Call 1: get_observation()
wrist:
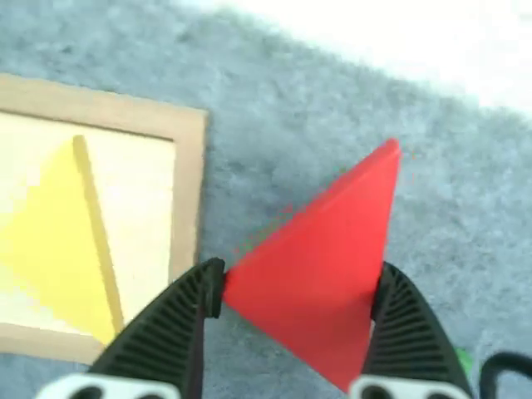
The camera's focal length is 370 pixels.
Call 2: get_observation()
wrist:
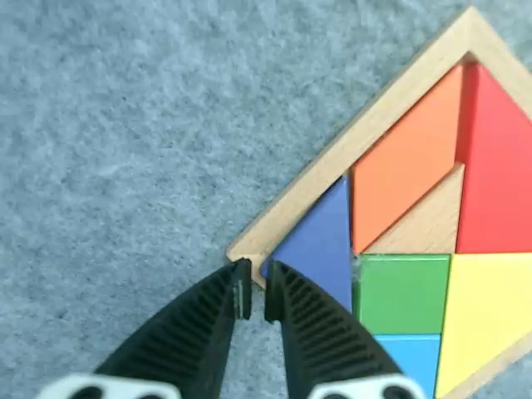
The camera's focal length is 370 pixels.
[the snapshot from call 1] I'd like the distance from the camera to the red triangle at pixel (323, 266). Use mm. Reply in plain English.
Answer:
The estimated depth of the red triangle at pixel (323, 266) from the camera is 109 mm.
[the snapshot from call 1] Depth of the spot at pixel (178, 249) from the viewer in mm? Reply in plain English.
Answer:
From the look of it, the spot at pixel (178, 249) is 140 mm from the camera.
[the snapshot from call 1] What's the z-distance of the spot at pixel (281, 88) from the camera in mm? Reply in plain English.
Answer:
The spot at pixel (281, 88) appears at a camera distance of 123 mm.
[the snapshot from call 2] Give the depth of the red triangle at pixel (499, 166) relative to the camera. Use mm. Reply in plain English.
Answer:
The distance from the camera to the red triangle at pixel (499, 166) is 133 mm.
